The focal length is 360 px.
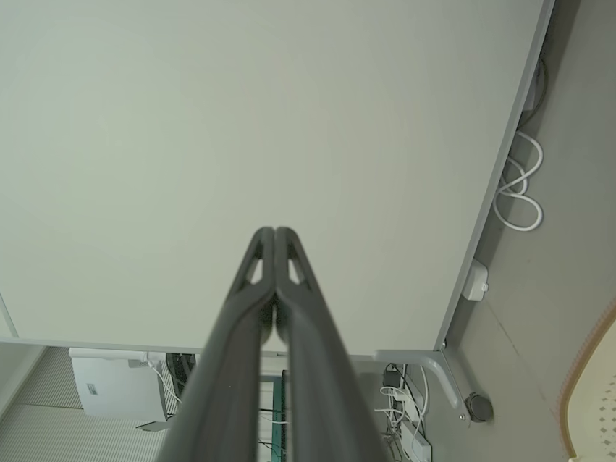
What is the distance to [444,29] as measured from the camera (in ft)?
1.977

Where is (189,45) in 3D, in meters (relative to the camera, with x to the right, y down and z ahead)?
(-0.207, -0.324, 0.587)

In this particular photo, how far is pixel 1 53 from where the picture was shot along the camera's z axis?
0.563 meters

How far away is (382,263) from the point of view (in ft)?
2.775

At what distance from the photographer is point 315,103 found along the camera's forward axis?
2.137ft

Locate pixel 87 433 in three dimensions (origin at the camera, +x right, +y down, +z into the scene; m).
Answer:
(-1.353, 1.247, 2.051)

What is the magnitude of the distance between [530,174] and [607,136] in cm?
17.9

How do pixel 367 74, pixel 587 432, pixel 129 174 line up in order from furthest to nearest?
pixel 129 174, pixel 367 74, pixel 587 432

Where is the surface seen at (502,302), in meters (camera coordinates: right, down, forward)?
(0.441, 0.162, 0.839)

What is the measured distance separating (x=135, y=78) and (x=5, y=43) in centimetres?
23.6

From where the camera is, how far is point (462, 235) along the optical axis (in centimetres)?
82.0

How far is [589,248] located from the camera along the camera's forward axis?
60.8 centimetres

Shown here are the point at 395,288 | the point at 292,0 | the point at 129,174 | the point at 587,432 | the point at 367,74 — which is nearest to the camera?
the point at 587,432

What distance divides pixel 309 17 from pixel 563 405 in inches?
26.09

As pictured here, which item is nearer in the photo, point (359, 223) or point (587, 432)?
point (587, 432)

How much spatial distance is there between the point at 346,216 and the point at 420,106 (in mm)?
261

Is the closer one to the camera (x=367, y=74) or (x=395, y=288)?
(x=367, y=74)

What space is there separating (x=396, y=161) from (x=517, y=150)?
285 millimetres

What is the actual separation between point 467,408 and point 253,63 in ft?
2.944

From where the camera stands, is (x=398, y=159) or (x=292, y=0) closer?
(x=292, y=0)

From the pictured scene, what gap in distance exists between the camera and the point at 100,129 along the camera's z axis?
64.8cm

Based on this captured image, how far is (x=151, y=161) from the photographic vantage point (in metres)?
0.687

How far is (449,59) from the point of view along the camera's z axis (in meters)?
0.628
